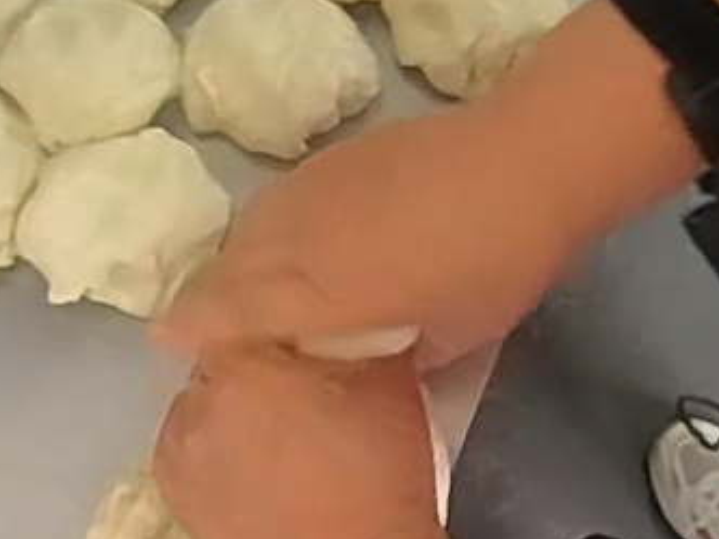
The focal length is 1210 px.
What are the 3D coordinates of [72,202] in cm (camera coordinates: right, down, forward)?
(-11.1, -2.6, 47.0)

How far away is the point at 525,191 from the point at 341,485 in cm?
10.8

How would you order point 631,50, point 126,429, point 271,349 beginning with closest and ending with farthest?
point 631,50
point 271,349
point 126,429

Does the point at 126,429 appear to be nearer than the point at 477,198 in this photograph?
No

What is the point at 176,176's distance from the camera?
48.1 cm

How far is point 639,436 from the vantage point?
125.1 centimetres

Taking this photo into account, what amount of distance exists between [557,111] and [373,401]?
0.12 meters

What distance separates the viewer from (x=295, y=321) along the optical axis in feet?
1.31

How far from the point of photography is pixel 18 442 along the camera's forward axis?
485 mm

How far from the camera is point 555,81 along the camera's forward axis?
0.36m

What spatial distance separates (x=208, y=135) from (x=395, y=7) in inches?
3.77

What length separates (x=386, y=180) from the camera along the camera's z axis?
14.89 inches

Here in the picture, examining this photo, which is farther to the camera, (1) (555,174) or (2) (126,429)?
(2) (126,429)

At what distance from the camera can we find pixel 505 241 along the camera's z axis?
37.5 cm

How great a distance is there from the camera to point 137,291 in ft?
1.56

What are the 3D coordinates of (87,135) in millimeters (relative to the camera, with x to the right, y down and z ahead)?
(-109, -54, 486)

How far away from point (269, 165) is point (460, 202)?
15.4cm

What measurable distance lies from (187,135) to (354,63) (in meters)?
0.08

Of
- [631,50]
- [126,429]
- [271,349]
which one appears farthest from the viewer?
[126,429]

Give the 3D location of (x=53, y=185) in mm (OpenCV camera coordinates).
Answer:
(-119, -33, 472)

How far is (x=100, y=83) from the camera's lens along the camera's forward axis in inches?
18.98

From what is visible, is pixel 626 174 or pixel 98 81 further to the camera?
pixel 98 81

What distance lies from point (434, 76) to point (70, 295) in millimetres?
173
